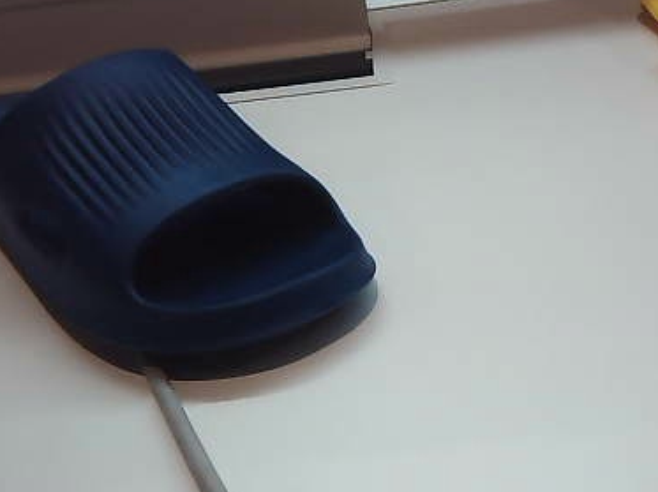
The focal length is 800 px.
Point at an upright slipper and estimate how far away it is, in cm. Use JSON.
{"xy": [166, 200], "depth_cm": 30.8}
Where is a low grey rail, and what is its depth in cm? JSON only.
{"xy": [122, 14], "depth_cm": 58.4}
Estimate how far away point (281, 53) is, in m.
0.587
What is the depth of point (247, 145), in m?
0.339
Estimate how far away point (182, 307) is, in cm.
29.4
